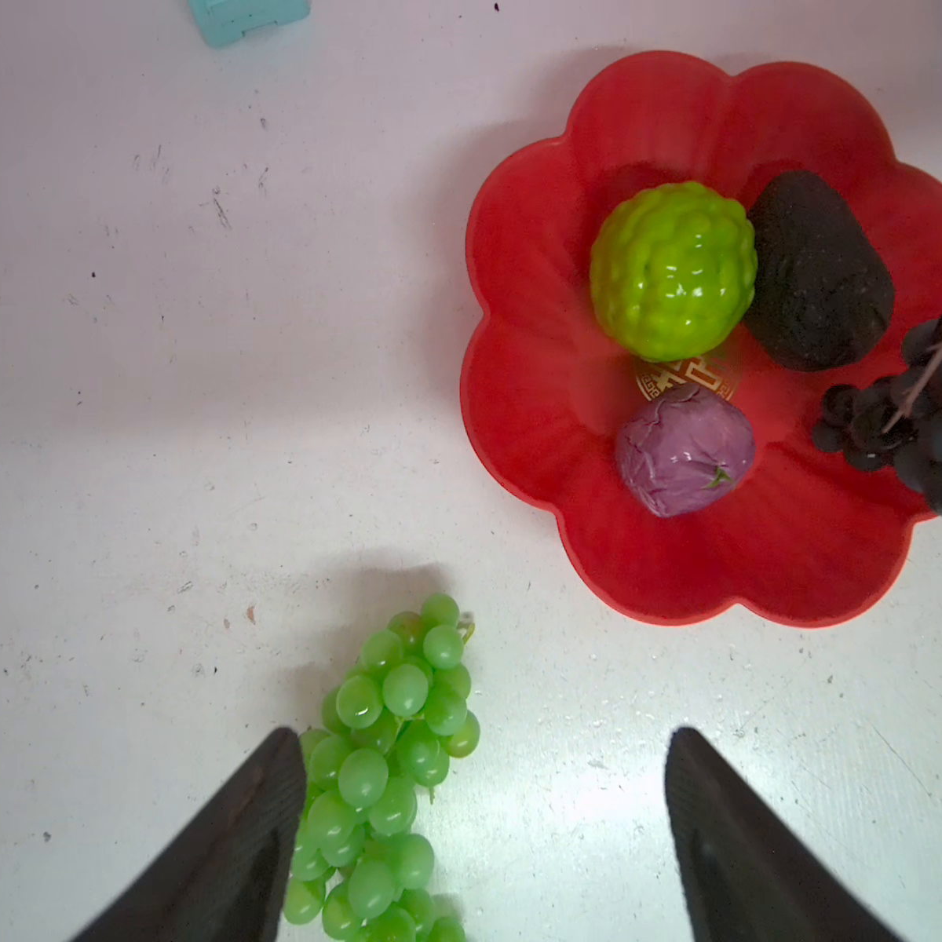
The estimated width of the small purple fruit @ x=685, y=449 is 5.8 centimetres.
From the viewpoint of this photo, the fruit bowl @ x=795, y=551 is 25.5 centimetres away.
